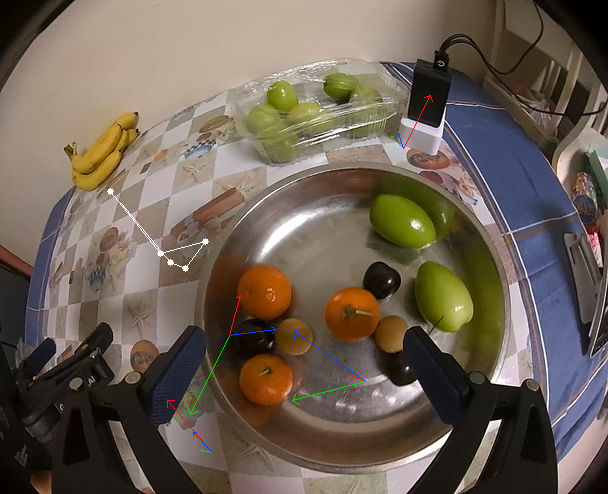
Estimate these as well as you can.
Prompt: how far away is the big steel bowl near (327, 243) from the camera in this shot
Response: 20 centimetres.

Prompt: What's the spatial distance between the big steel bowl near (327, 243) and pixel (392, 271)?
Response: 6 centimetres.

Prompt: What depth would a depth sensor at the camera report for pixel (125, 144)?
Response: 36 centimetres.

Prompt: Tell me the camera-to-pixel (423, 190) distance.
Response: 17 centimetres.

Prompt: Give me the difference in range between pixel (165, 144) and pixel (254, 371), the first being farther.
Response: 18 centimetres.

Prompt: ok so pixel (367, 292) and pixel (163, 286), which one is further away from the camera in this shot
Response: Pixel (163, 286).

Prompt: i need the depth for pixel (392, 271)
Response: 16 centimetres.

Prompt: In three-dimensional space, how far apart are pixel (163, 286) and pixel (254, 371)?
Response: 14 centimetres.

